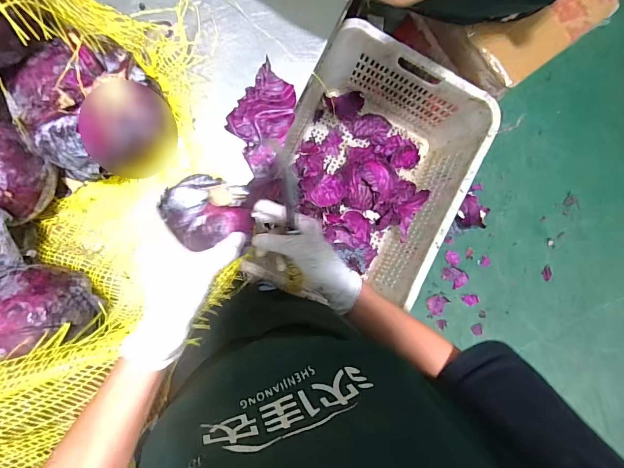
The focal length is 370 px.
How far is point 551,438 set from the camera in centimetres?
27.9

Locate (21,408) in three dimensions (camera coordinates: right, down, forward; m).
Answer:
(-0.289, 0.174, 0.364)

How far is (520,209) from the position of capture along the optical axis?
4.352 feet

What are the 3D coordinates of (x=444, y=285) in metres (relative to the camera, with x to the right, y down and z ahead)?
(0.482, 0.187, 1.329)

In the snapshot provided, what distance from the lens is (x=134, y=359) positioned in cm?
33.1

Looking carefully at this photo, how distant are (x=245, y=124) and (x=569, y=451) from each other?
0.494 metres

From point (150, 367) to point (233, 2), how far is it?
49.5 centimetres

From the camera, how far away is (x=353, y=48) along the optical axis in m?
0.821

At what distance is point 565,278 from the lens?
131.8 centimetres

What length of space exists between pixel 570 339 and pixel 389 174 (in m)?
1.011

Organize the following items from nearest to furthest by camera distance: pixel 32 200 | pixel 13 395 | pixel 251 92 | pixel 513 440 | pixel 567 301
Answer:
pixel 513 440 → pixel 13 395 → pixel 32 200 → pixel 251 92 → pixel 567 301

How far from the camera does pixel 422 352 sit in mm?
399

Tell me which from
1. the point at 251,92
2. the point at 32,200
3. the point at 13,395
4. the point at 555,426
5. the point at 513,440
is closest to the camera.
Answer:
the point at 513,440

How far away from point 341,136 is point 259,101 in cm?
52.7

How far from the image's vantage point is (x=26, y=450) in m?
0.371

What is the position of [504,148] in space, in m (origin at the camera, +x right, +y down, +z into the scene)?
(0.693, -0.308, 1.319)

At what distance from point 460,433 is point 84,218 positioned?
520 mm

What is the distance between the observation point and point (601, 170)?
131.4 centimetres

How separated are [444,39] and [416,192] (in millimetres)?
358

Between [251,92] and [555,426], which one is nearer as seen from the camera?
[555,426]

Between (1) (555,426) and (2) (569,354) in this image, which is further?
(2) (569,354)

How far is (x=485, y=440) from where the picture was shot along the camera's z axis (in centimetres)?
26.4

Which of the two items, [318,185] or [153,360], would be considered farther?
[318,185]
